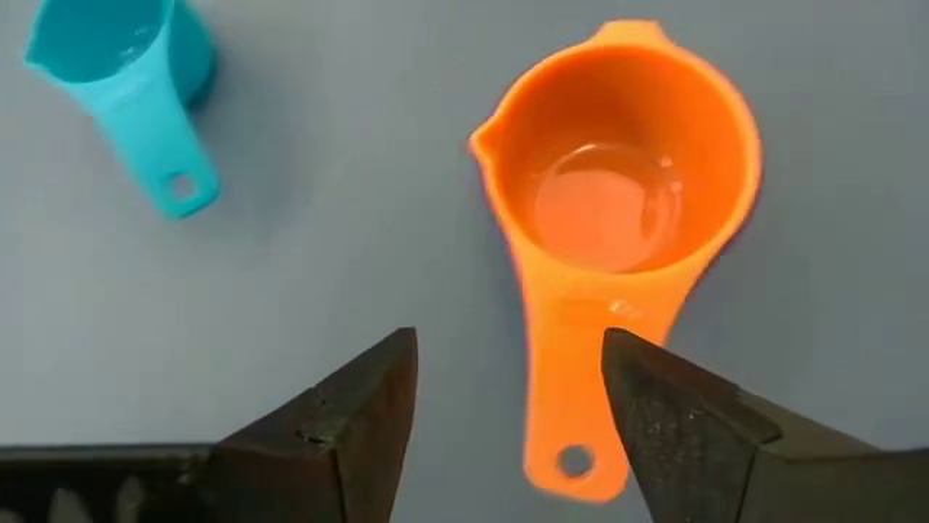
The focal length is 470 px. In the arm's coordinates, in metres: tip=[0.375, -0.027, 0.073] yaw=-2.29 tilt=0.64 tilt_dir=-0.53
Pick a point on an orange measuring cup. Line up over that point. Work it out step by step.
Orange measuring cup: pixel (617, 144)
Going straight down, the gripper lands at: (524, 370)
Error right in the picture ≈ 0.039 m
Error up in the picture ≈ 0.082 m
Picture right, in the arm's axes = (cos(yaw), sin(yaw)) = (cos(-2.29), sin(-2.29)) = (-0.659, -0.752)
Picture up, in the arm's axes = (-sin(yaw), cos(yaw)) = (0.752, -0.659)
Move = error right × picture right + error up × picture up = 0.039 × (-0.659, -0.752) + 0.082 × (0.752, -0.659) = (0.036, -0.083) m
Goal = tip + move = (0.375, -0.027) + (0.036, -0.083) = (0.411, -0.110) m
Distance to move = √(0.036² + (-0.083)²) = 0.090 m
Lined up to begin with (within 0.02 m)? 0.090 ≥ 0.02, so no
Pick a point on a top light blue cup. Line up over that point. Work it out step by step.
Top light blue cup: pixel (121, 51)
Going straight down, the gripper lands at: (524, 370)
Error right in the picture ≈ -0.203 m
Error up in the picture ≈ 0.162 m
Picture right, in the arm's axes = (cos(yaw), sin(yaw)) = (cos(-2.29), sin(-2.29)) = (-0.659, -0.752)
Picture up, in the arm's axes = (-sin(yaw), cos(yaw)) = (0.752, -0.659)
Move = error right × picture right + error up × picture up = -0.203 × (-0.659, -0.752) + 0.162 × (0.752, -0.659) = (0.256, 0.046) m
Goal = tip + move = (0.375, -0.027) + (0.256, 0.046) = (0.631, 0.019) m
Distance to move = √(0.256² + 0.046²) = 0.260 m
Lined up to begin with (within 0.02 m)? 0.260 ≥ 0.02, so no
